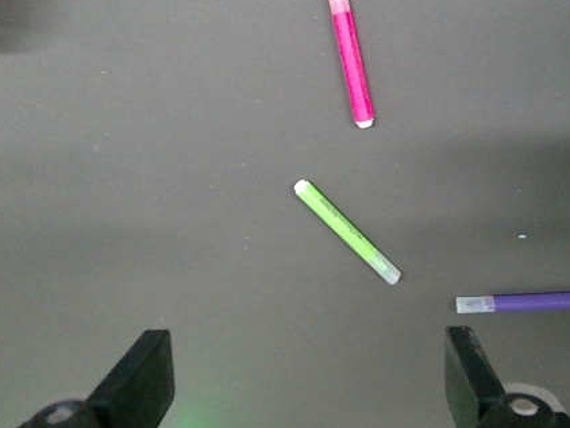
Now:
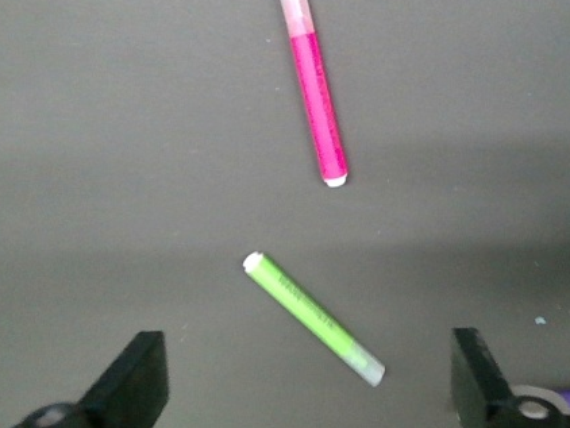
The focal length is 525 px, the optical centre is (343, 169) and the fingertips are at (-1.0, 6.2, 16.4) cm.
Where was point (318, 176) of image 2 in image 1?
[352, 120]
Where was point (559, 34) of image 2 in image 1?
[536, 13]
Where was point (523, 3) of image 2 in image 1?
out of view
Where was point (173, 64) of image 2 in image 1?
[245, 36]
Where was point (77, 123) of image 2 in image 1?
[172, 81]
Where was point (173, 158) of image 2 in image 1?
[243, 107]
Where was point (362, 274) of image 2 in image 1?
[384, 195]
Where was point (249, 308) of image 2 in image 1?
[297, 222]
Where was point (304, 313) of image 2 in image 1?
[339, 227]
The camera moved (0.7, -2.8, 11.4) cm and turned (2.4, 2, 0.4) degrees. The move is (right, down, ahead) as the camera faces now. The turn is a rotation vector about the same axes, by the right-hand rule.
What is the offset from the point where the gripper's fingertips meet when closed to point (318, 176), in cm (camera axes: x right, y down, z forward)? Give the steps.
Match in image 1: (352, 120)
Lens distortion: small
With the camera's turn undone = (352, 120) rotated by (-2.4, -2, -0.4) degrees = (333, 142)
Disparity in y = 142 - 176 = -34 px
Pixels from centre = 142 - 169 = -27 px
Depth = (focal length * move down - pixels from centre * move ahead) / disparity = (525 * (-2.8) - (-27) * 11.4) / (-34) = (-1470 - (-307.8)) / (-34) = -1162.2 / (-34) = 34.2 cm
Right of the camera = (x - centre x) * depth / focal length = (318 - 343) * 34.2 / 525 = -1.6 cm
Down from the camera = (y - centre y) * depth / focal length = (176 - 169) * 34.2 / 525 = 0.5 cm
Offset = (right, down, depth) - fingertips = (-1.6, 0.5, 34.2) - (-1.0, 6.2, 16.4) = (-0.6, -5.7, 17.8) cm
If I closed now, would that point be between the fingertips? no
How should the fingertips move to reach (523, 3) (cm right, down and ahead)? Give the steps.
Match in image 1: out of view, so can't triangulate
Estimated depth: about 31.5 cm
Right of the camera = (x - centre x) * depth / focal length = (523 - 343) * 31.5 / 525 = 10.8 cm
Down from the camera = (y - centre y) * depth / focal length = (3 - 169) * 31.5 / 525 = -10.0 cm
Offset = (right, down, depth) - fingertips = (10.8, -10.0, 31.5) - (-1.0, 6.2, 16.4) = (11.8, -16.2, 15.1) cm
If I closed now, would that point be between the fingertips? no
